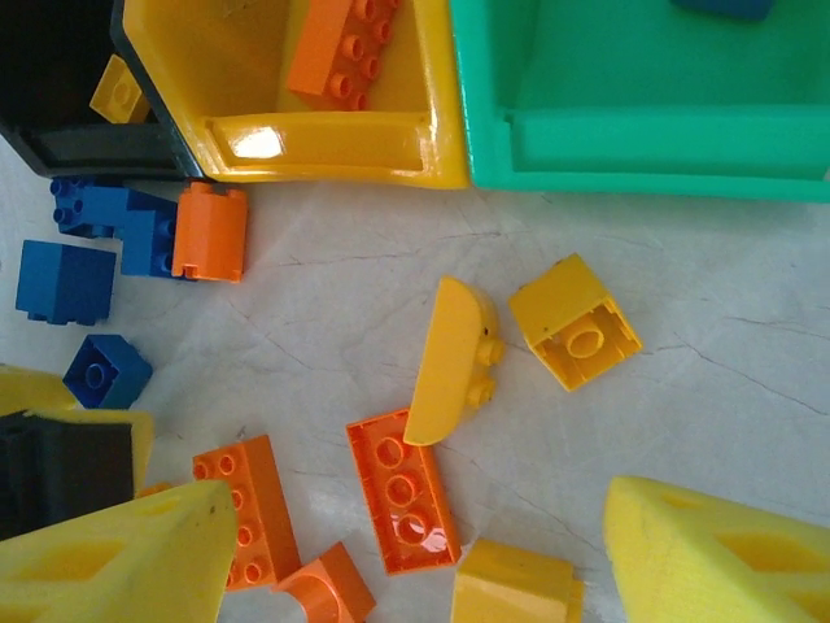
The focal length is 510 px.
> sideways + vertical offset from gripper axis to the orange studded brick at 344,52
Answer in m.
0.028 to the left / 0.076 up
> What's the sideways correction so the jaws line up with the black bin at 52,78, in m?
0.187 to the left
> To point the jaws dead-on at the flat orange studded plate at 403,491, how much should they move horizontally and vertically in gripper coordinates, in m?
0.004 to the left / 0.088 down
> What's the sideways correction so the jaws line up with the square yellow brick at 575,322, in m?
0.056 to the right
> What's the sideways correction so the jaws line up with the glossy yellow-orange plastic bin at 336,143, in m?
0.029 to the left
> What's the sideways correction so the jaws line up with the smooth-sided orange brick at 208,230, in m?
0.094 to the left
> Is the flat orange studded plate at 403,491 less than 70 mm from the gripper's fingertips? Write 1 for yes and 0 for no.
0
